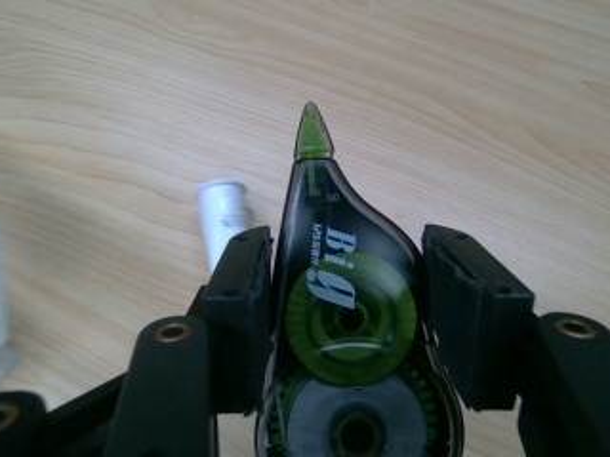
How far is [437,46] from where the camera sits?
0.276 meters

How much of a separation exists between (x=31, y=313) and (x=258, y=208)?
12.4cm

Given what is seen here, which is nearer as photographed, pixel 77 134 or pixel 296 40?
pixel 77 134

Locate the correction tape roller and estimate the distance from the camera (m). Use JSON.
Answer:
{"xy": [328, 258], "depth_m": 0.092}

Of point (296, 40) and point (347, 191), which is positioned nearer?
point (347, 191)

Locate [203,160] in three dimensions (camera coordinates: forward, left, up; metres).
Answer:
(0.241, 0.059, 0.039)

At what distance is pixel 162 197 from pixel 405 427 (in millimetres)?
186

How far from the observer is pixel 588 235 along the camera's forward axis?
0.733ft

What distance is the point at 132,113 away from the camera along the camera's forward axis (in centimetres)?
25.4

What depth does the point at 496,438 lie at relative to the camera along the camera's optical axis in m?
0.183

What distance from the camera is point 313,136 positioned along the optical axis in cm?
9.7

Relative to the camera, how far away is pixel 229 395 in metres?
0.074

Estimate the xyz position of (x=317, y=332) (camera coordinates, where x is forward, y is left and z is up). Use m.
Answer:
(0.090, -0.003, -0.023)

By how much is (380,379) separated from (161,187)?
18.4 centimetres

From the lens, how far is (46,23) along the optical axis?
0.933ft

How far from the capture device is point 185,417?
0.167 ft

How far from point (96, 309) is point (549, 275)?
0.233 metres

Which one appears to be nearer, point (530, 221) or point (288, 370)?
point (288, 370)
